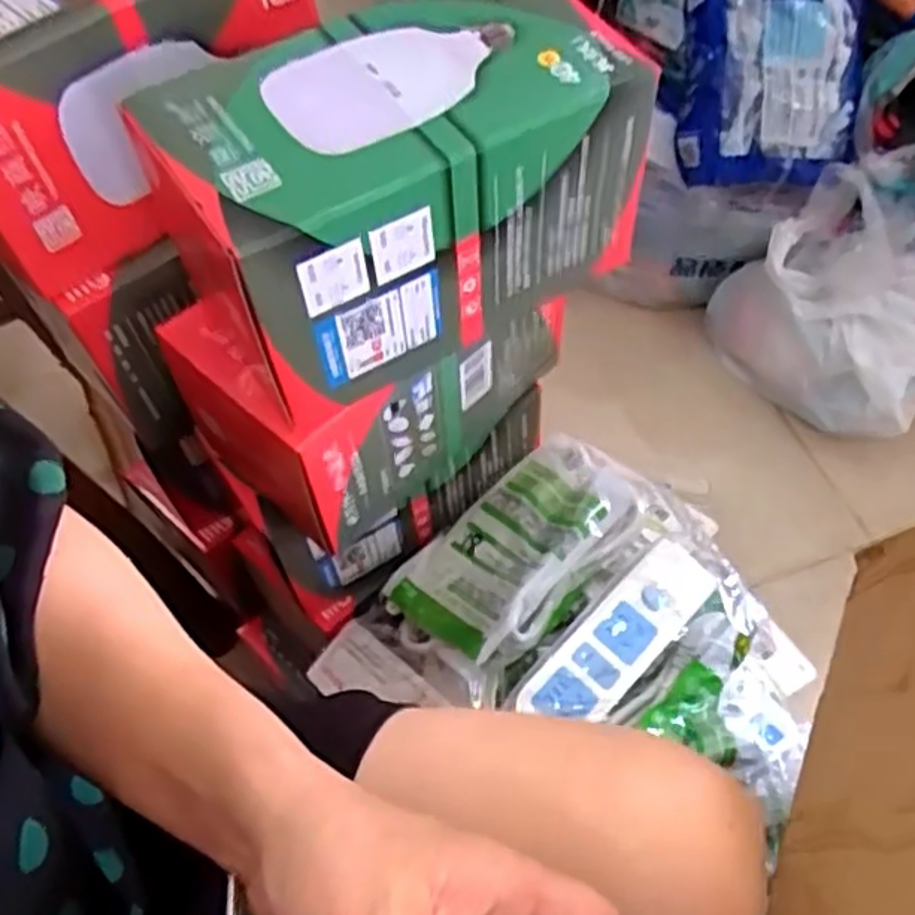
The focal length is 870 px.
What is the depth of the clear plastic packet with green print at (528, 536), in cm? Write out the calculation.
Edge pixels: (427, 636), (622, 468)
True span ≈ 18.5 cm
Span in pixels = √((622 - 427)² + (636 - 468)²) = 257 px
Depth = focal length · true span / span in pixels = 870 · 18.5 / 257 = 62.6 cm
